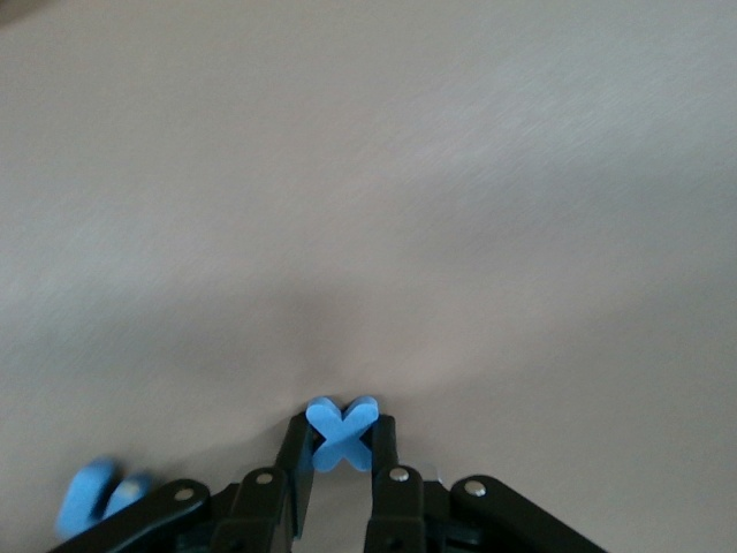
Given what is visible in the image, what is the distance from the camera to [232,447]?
158 millimetres

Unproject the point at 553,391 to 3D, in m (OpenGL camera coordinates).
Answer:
(0.066, -0.041, -0.160)

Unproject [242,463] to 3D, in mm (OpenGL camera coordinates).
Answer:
(-46, -66, -159)

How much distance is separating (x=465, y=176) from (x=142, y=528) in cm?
13.4

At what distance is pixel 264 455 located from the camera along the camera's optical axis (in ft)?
0.52

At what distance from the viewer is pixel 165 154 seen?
149 millimetres

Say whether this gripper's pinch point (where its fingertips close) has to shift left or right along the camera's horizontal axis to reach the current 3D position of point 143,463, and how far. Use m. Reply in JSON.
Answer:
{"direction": "left", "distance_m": 0.070}

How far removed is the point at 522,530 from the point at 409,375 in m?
0.07

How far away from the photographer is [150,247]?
0.15 m

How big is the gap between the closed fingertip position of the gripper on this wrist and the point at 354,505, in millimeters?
23

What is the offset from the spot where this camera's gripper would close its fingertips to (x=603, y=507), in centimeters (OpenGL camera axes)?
(9.8, -2.6, -0.1)

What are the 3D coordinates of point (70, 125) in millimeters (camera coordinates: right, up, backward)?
(-100, 51, -147)

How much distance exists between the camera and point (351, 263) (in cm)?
15.4

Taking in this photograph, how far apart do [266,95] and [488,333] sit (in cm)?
11.2

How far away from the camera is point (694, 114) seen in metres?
0.15

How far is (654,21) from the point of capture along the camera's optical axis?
151 millimetres

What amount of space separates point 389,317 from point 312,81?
8.4 cm

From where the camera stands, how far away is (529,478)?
16.3 cm

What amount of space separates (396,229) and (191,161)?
7.3cm

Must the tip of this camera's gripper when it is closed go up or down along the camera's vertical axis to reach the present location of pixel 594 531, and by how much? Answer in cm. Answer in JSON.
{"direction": "down", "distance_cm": 3.5}

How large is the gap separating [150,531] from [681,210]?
0.19 meters

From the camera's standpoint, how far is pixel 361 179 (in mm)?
152
